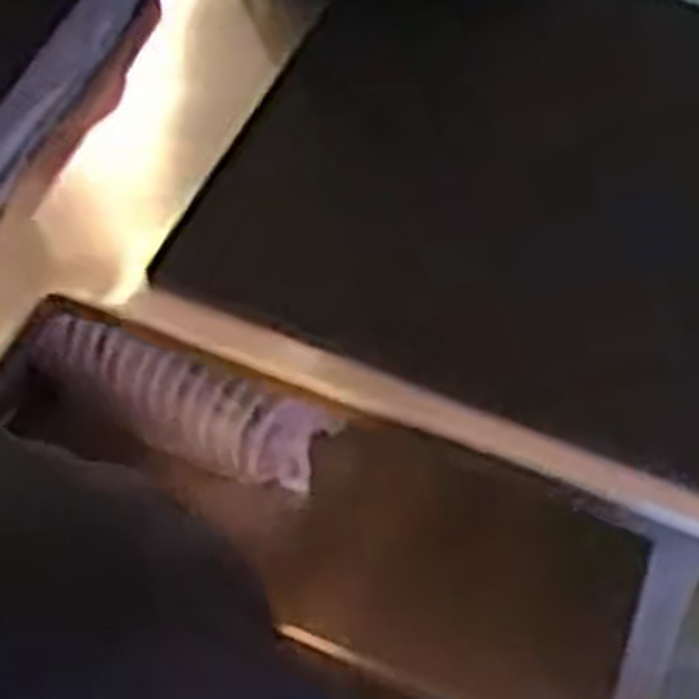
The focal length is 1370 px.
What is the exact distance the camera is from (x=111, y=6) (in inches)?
30.71

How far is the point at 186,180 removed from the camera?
0.746 meters

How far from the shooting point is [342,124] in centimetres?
74.2

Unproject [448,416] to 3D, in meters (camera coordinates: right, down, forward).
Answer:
(0.048, 0.032, 0.660)

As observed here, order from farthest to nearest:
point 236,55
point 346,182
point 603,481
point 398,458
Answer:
point 398,458, point 236,55, point 346,182, point 603,481

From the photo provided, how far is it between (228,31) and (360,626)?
1.699ft

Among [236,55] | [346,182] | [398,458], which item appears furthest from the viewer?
[398,458]

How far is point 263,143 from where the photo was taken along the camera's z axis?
2.462 ft

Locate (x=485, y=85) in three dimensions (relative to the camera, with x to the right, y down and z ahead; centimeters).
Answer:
(7.5, -14.5, 74.8)

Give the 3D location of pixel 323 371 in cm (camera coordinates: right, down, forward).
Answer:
(-1.3, 1.1, 68.1)

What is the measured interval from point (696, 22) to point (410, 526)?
1.543 ft

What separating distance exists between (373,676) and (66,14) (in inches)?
22.77

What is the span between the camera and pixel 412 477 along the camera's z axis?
1.079 metres

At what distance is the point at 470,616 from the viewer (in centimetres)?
109.0

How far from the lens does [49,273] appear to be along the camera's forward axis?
711 millimetres

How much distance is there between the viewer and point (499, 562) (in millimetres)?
1070

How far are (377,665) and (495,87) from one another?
53.5 centimetres

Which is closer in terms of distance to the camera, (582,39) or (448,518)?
(582,39)

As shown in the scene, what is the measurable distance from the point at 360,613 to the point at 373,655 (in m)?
0.035

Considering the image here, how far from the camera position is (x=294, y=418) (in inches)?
41.37

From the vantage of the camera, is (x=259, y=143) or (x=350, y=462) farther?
(x=350, y=462)

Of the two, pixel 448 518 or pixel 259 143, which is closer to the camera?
pixel 259 143

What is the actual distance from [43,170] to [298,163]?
0.446 ft
